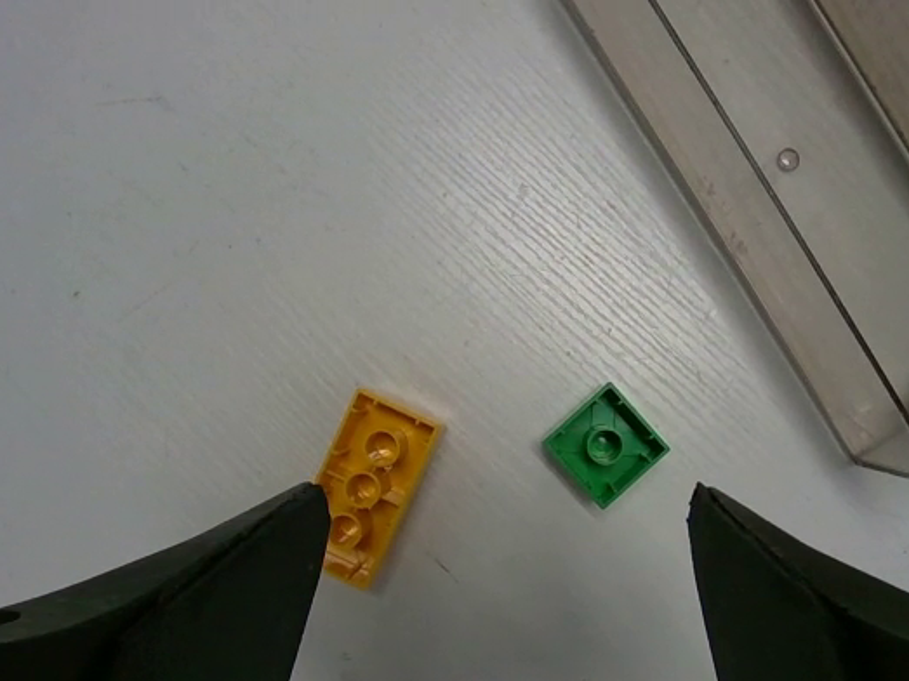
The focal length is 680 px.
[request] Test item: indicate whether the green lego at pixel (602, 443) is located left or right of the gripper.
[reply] The answer is right.
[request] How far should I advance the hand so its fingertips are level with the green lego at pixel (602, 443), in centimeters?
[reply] The green lego at pixel (602, 443): 6.7 cm.
